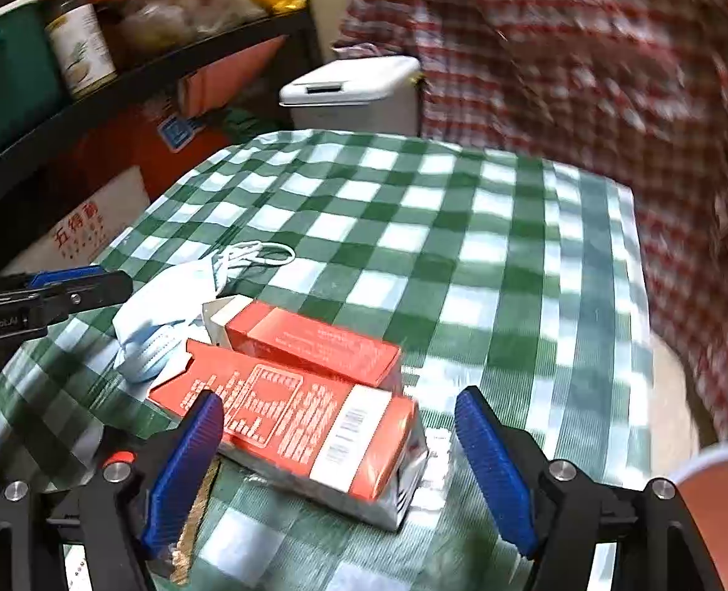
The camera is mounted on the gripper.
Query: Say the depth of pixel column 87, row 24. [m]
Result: Estimated at 0.275 m.
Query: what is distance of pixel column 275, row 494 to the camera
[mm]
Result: 162 mm or so.
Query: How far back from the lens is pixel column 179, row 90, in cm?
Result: 46.7 cm or so.
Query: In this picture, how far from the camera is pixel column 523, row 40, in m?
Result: Somewhere near 0.480 m.
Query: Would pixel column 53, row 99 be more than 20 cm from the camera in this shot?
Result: yes
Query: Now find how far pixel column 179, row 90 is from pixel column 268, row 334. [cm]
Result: About 48.6 cm apart.
